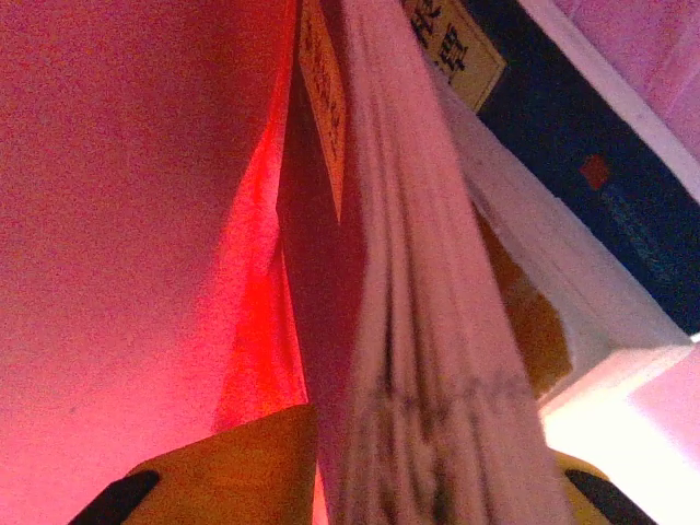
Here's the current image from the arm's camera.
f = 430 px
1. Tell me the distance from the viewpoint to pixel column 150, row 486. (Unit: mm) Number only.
60
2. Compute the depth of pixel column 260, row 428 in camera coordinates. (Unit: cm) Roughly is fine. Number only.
8
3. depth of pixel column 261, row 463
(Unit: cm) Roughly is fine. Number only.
7
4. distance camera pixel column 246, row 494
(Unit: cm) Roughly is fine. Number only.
6
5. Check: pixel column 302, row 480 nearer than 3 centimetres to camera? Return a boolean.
false
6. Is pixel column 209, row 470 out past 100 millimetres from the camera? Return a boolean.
false
